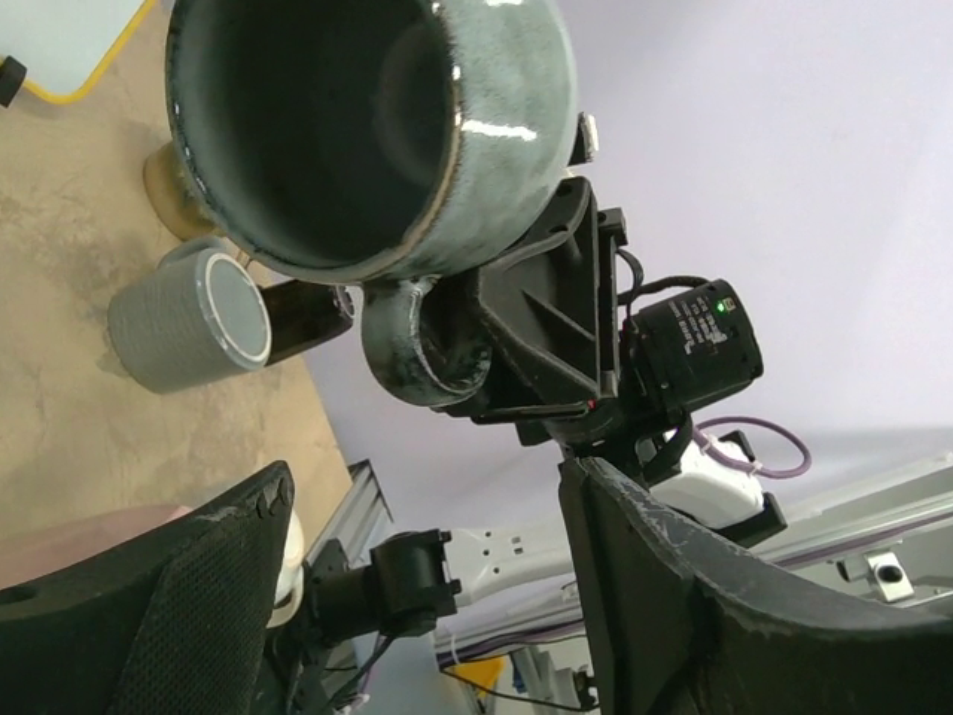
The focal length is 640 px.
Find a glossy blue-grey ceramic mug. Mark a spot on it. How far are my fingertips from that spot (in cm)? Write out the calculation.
Where the fingertips would meet: at (440, 471), depth ≈ 14.8 cm
Glossy blue-grey ceramic mug: at (374, 118), depth ≈ 19.6 cm
Ahead = object depth − fingertip depth = 19.6 − 14.8 = 4.8 cm
Right of the fingertips ≈ -2.3 cm
Down from the fingertips ≈ -10.0 cm
Total distance = √(ahead² + right² + down²) = √(4.8² + (-2.3)² + (-10.0)²) = 11.3 cm
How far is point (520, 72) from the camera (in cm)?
14.0
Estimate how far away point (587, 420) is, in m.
0.33
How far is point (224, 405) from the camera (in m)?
0.60
